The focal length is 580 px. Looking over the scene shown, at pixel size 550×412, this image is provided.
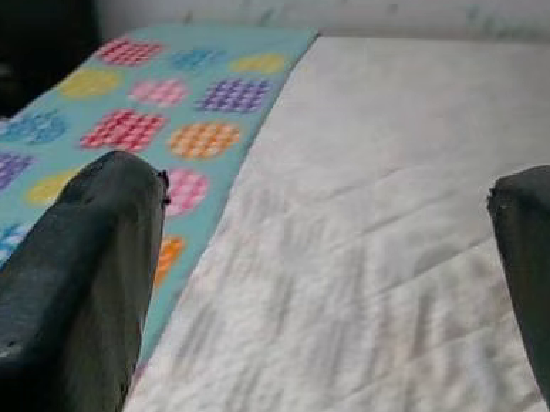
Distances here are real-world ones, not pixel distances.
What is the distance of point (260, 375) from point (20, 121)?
725mm

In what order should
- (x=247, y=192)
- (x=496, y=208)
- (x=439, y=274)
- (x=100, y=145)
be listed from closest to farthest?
(x=496, y=208) → (x=439, y=274) → (x=247, y=192) → (x=100, y=145)

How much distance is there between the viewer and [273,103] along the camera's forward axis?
1.072 meters

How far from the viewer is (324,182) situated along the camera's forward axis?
2.783 ft

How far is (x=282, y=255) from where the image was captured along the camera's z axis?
2.365 ft

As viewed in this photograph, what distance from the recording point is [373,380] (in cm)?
56.5

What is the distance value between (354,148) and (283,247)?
266 mm

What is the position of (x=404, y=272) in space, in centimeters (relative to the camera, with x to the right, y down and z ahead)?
(15.0, 7.7, 68.4)

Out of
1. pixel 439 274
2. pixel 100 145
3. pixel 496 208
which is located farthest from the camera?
pixel 100 145

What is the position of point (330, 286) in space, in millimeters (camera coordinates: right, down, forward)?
(62, 91, 671)

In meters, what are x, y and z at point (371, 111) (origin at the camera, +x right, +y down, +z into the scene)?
(0.171, -0.167, 1.027)

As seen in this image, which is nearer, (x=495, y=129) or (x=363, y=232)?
(x=363, y=232)

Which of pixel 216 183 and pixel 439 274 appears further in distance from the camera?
pixel 216 183

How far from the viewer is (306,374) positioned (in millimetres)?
574

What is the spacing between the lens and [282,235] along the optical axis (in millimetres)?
753

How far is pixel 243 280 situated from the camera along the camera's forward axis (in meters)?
0.688

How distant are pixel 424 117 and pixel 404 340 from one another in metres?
0.508

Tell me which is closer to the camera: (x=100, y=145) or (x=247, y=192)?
(x=247, y=192)

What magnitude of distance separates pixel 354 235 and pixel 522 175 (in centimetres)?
65.2

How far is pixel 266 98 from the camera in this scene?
108.6 centimetres

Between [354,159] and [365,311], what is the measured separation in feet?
1.048

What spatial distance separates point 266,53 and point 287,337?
0.803m

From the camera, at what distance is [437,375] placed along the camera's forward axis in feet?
1.850
